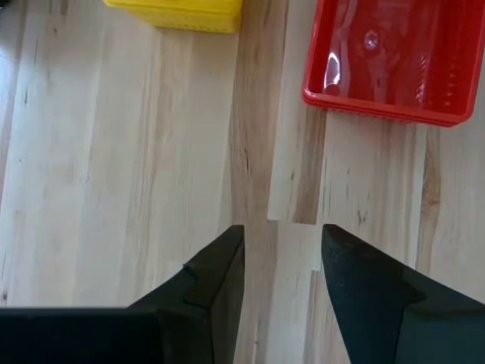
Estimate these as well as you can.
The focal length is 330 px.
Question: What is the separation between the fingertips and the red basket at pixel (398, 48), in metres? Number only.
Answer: 0.259

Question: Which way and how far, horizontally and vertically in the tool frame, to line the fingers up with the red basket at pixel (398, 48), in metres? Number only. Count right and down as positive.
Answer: (0.115, -0.070)

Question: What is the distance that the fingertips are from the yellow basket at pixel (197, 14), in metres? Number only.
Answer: 0.220

